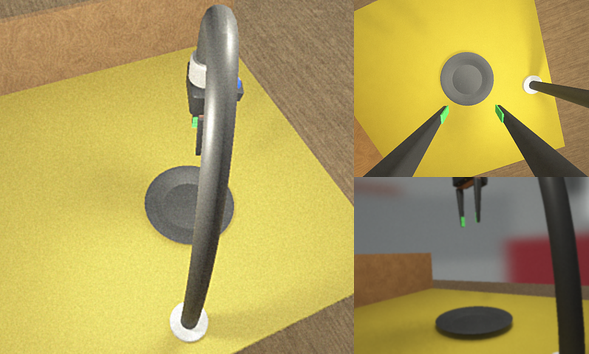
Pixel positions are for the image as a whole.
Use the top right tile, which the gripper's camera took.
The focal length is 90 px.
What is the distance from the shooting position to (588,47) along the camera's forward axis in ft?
3.423

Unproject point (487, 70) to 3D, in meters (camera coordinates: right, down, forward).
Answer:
(0.074, -0.087, 0.427)

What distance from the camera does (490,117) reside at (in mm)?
490

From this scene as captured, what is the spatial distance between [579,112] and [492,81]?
1564mm

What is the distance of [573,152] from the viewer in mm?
1318

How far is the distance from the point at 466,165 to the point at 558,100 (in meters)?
1.319

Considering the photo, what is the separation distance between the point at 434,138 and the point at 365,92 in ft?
1.352

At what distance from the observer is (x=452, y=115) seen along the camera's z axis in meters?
0.484

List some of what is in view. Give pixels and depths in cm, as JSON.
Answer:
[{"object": "plate", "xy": [467, 78], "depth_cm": 44.4}]

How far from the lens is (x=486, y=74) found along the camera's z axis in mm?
435

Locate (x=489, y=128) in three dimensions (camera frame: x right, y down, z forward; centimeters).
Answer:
(9.7, 22.1, 50.3)

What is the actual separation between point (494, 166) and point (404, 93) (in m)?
0.658

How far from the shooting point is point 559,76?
1102 millimetres

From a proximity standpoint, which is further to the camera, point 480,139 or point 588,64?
point 588,64

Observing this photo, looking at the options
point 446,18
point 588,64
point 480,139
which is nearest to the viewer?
point 446,18

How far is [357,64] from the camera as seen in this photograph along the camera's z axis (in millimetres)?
428

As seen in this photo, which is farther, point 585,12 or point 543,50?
point 585,12

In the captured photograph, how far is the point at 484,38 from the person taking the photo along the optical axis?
1.361 feet
